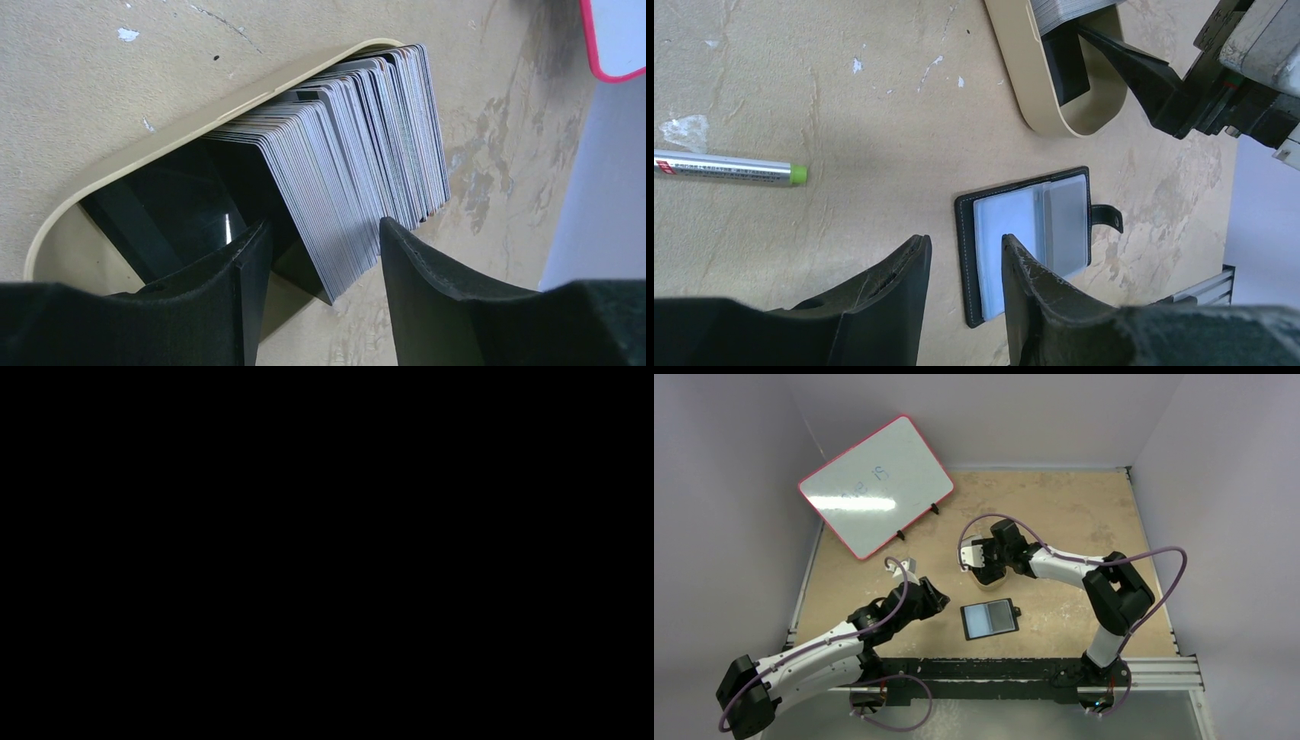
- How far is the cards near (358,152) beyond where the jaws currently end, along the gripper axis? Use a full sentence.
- The along-axis distance from the fingertips to the cards near (358,152) works out to 1.5 centimeters.
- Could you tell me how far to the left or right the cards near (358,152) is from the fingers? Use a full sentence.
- With respect to the gripper tips, the lateral displacement of the cards near (358,152) is 1.4 centimeters right.
